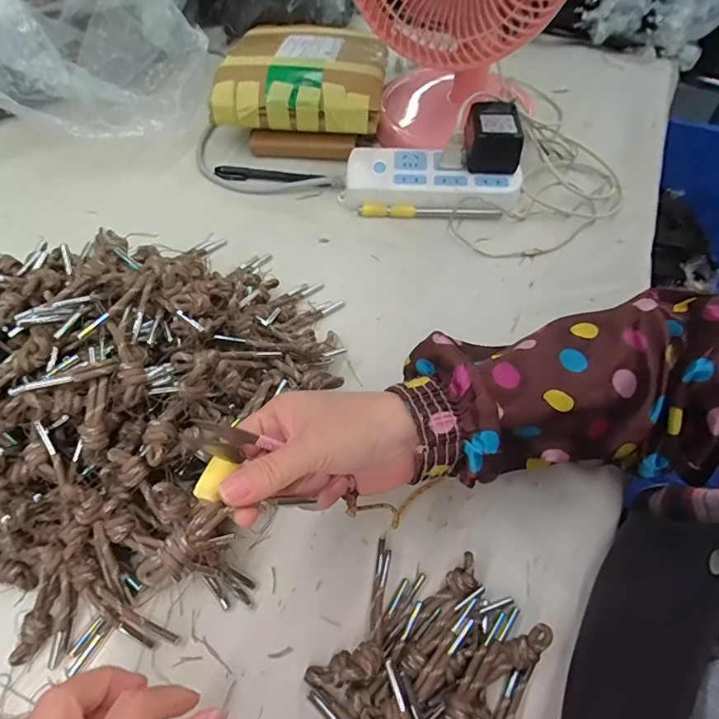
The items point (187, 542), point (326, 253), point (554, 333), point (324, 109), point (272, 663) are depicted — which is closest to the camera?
point (187, 542)

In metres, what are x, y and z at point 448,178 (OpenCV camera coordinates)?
(0.093, -0.190, 0.499)

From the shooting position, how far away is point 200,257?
462 mm

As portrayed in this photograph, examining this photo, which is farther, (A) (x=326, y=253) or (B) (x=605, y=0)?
(B) (x=605, y=0)

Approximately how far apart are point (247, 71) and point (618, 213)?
427 mm

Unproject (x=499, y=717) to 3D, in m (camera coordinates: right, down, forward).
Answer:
(0.078, 0.199, 0.265)

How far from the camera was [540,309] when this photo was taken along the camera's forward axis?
43.3 cm

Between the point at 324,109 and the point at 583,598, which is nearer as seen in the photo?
the point at 583,598

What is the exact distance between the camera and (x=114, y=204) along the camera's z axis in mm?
547

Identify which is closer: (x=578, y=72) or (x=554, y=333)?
(x=554, y=333)

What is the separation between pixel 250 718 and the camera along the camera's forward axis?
10.76 inches

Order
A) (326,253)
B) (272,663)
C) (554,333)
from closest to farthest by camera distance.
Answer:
1. (272,663)
2. (554,333)
3. (326,253)

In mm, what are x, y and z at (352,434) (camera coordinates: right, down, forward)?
(-4, 39, 252)

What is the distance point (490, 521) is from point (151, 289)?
11.42 inches

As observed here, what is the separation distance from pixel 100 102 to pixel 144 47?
0.115 metres

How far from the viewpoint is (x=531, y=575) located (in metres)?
0.311

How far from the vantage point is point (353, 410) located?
0.263 metres

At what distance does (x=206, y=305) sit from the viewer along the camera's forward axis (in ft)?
1.117

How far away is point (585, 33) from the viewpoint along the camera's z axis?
713 millimetres

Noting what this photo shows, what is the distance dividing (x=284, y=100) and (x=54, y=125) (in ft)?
0.782

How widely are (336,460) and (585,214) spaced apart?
39.7 cm

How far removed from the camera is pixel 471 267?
46.7 centimetres

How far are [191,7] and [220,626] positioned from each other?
0.883 meters
